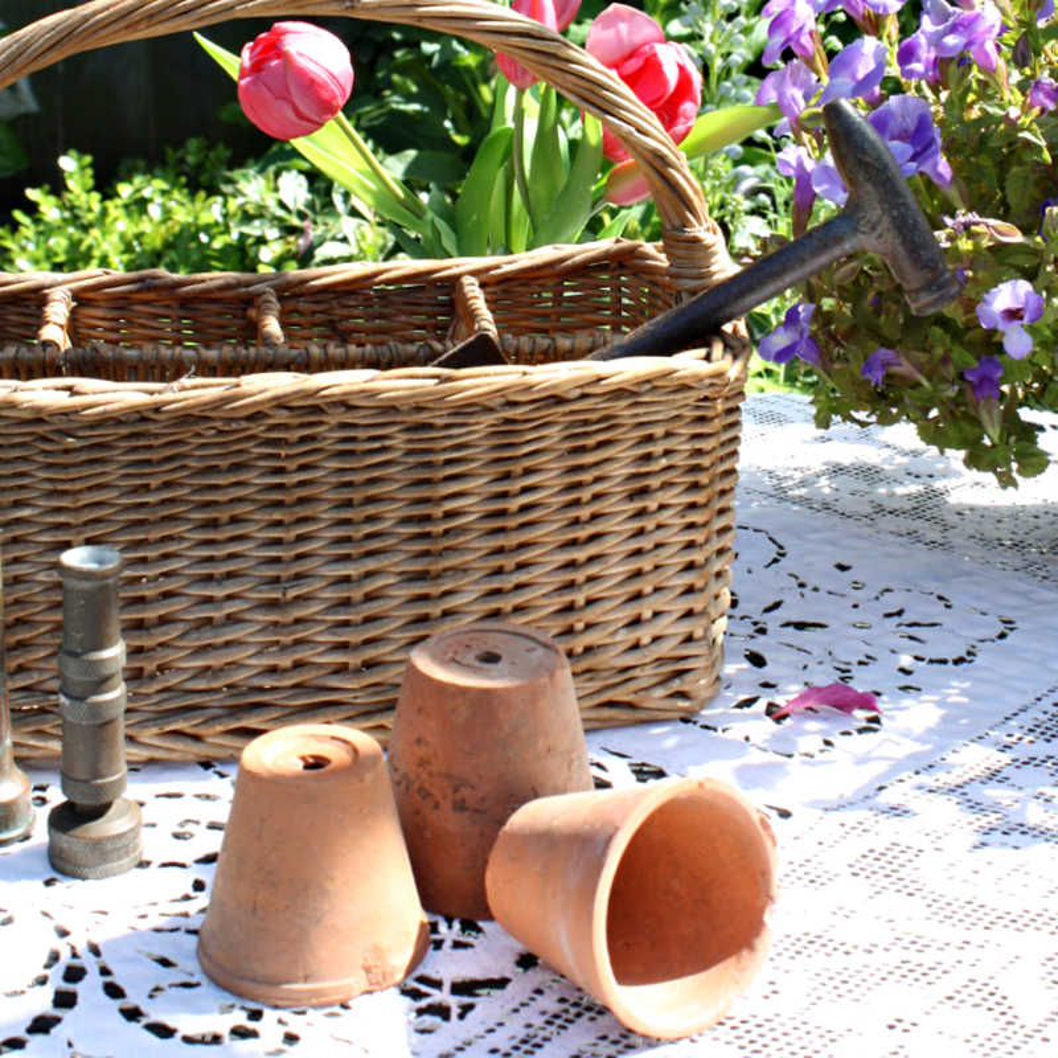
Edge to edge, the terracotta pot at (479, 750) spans 0.07 m.
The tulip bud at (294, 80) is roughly 0.05 m across.
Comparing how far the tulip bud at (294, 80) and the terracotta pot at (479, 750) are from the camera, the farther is the tulip bud.
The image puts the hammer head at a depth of 0.87 m.
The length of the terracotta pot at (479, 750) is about 0.10 m.
